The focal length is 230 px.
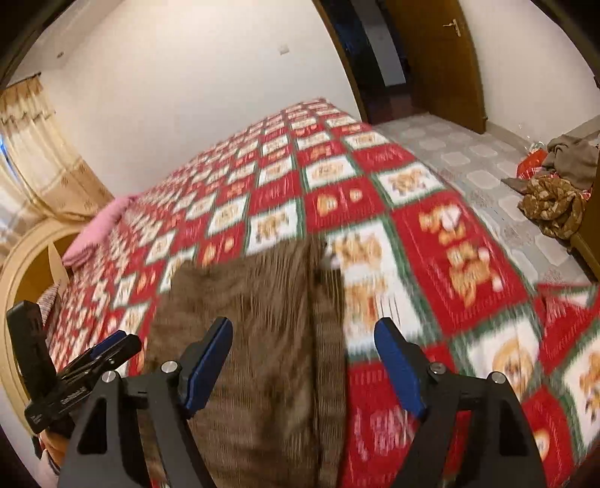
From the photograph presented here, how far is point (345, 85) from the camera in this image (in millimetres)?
1590

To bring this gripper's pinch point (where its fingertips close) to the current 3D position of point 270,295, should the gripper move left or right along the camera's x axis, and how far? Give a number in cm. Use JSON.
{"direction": "left", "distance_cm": 2.8}

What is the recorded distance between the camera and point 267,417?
12.9 cm

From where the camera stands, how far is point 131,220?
33.27 inches

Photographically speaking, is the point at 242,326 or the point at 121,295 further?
the point at 121,295

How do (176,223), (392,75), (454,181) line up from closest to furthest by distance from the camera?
(176,223), (454,181), (392,75)

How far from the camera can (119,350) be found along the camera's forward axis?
0.139 meters

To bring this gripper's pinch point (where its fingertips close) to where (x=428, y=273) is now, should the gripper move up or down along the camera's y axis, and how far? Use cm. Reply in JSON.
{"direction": "up", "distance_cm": 2.4}

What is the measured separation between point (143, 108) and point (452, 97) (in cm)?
268.1

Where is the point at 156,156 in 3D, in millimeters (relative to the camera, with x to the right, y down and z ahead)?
(-1339, -928, 1650)

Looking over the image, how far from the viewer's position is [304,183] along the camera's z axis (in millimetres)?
340

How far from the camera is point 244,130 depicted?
1.016 metres

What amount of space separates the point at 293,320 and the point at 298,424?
0.078 meters

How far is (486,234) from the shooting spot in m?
0.159

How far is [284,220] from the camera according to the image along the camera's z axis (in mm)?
295

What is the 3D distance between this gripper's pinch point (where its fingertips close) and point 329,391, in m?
0.052

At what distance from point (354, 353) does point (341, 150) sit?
346mm

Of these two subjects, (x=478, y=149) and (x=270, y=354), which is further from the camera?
(x=478, y=149)

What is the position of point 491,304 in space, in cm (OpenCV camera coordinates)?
(13.7, 3.4, 12.4)

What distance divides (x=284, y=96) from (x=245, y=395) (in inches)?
82.04

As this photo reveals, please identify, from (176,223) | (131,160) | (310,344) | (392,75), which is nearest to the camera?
(310,344)

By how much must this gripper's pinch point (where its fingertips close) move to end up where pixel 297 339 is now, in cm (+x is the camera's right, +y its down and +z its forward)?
(-0.4, 2.2, 3.0)

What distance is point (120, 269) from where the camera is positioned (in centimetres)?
48.7

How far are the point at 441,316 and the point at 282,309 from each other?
0.402 ft

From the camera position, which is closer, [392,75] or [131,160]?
[131,160]

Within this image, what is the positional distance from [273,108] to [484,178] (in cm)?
168.9

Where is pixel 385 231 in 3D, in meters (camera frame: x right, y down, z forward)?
(0.082, -0.026, 0.217)
